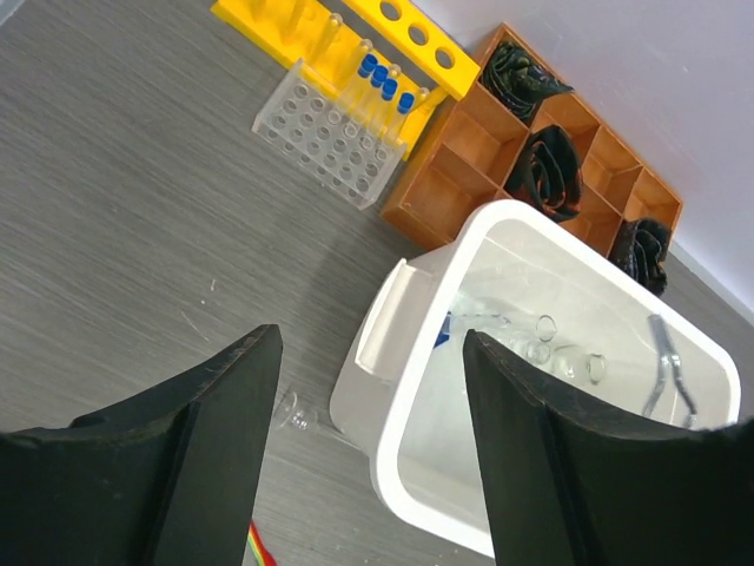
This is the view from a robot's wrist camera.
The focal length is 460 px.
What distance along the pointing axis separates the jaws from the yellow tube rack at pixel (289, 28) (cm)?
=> 37.4 cm
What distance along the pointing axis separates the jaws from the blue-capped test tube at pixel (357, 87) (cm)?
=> 32.9 cm
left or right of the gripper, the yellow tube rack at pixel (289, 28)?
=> left
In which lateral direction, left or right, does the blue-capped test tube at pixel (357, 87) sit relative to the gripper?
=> left
